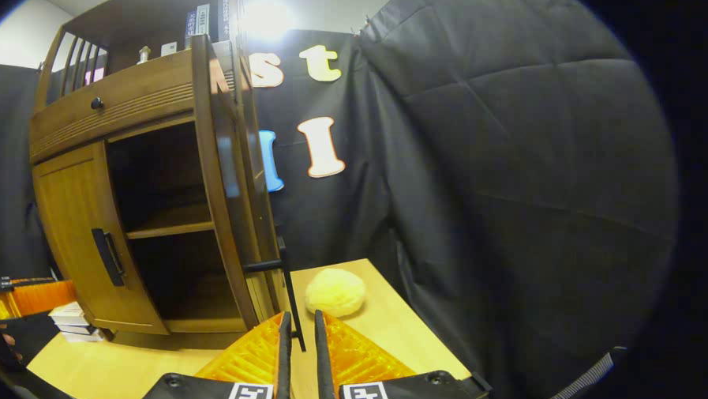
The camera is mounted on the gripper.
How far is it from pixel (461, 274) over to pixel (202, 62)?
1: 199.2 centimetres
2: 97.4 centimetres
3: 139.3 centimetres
2
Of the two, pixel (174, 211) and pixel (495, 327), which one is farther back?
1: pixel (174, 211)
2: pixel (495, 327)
2
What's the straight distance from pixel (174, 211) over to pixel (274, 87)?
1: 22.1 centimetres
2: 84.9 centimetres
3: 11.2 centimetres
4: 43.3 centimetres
2
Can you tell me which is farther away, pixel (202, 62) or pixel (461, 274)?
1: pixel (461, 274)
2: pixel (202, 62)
1
